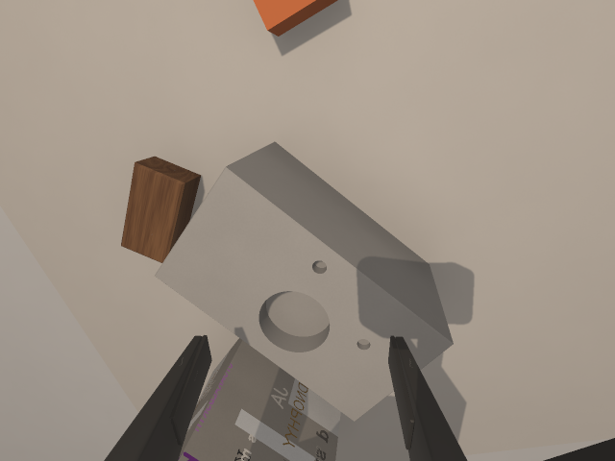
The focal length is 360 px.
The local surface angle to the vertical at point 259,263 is 90°.
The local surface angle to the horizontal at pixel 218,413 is 90°.
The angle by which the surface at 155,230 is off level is 0°.
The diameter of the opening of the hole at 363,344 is 6 millimeters.
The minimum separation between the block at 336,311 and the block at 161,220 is 18 millimeters.
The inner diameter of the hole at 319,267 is 6 millimeters.
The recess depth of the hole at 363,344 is 3 millimeters.
